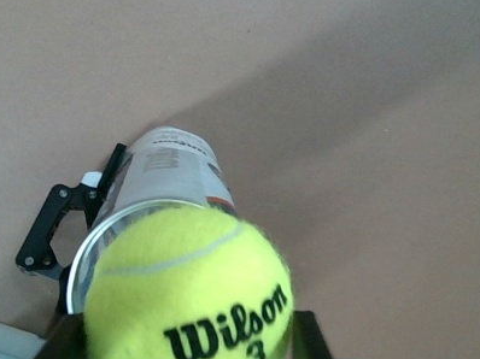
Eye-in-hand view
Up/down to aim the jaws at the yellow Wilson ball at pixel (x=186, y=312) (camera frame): up
